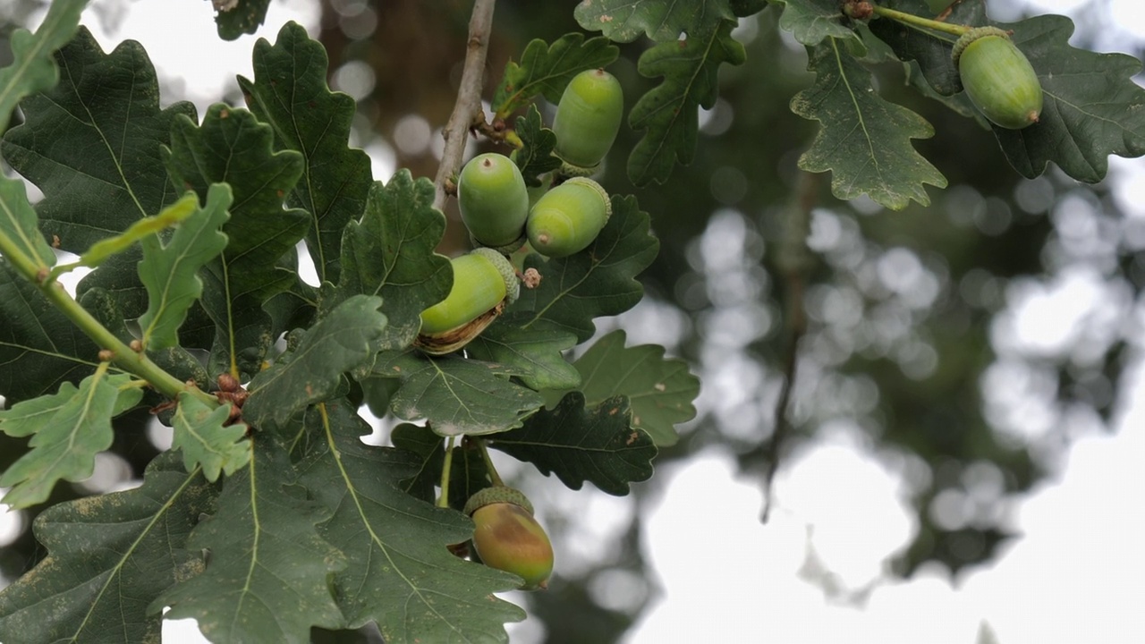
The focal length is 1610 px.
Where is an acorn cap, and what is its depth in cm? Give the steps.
Location: (496, 498)
Edges: (465, 504), (526, 497)
Size in the image = sqrt((526 - 465)**2 + (504 - 497)**2) = 61 px
True size ~ 1.6 cm
Depth = focal length * true size / size in the image = 1610 * 1.6 / 61 = 42.2 cm
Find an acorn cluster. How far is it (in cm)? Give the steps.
Location: (526, 213)
Edges: (429, 353), (617, 82)
Size in the image = sqrt((617 - 429)**2 + (353 - 82)**2) = 330 px
True size ~ 8.5 cm
Depth = focal length * true size / size in the image = 1610 * 8.5 / 330 = 41.5 cm
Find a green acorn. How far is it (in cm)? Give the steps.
Location: (510, 535)
Edges: (479, 490), (545, 587)
Size in the image = sqrt((545 - 479)**2 + (587 - 490)**2) = 117 px
True size ~ 3.0 cm
Depth = focal length * true size / size in the image = 1610 * 3.0 / 117 = 41.3 cm
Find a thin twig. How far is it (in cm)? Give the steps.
Location: (793, 317)
Edges: (765, 519), (806, 172)
Size in the image = sqrt((806 - 765)**2 + (519 - 172)**2) = 349 px
True size ~ 14.9 cm
Depth = focal length * true size / size in the image = 1610 * 14.9 / 349 = 68.7 cm
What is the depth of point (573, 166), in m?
0.444
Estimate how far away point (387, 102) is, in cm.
79.0
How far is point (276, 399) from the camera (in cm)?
34.7
